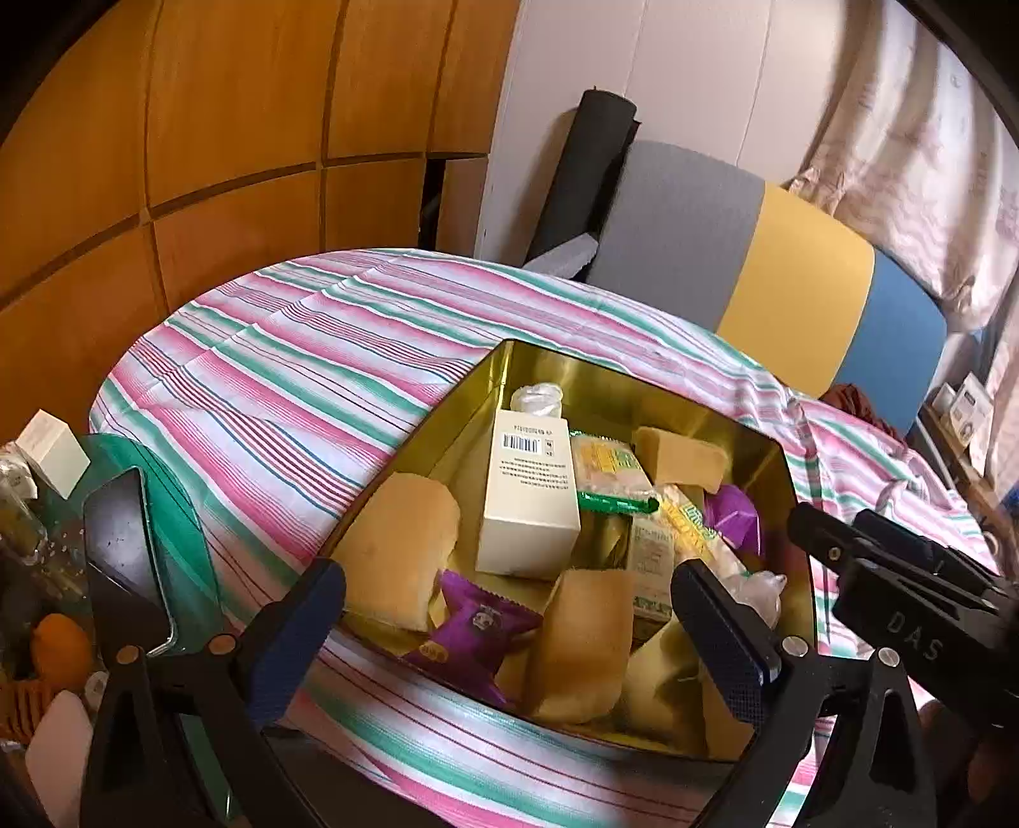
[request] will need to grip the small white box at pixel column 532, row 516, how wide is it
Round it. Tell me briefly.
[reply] It measures about 0.05 m.
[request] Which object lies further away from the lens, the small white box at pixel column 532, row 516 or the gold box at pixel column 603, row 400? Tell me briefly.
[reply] The gold box is the more distant one.
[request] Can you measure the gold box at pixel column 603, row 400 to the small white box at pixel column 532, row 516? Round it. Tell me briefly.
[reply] Just about 0.18 m.
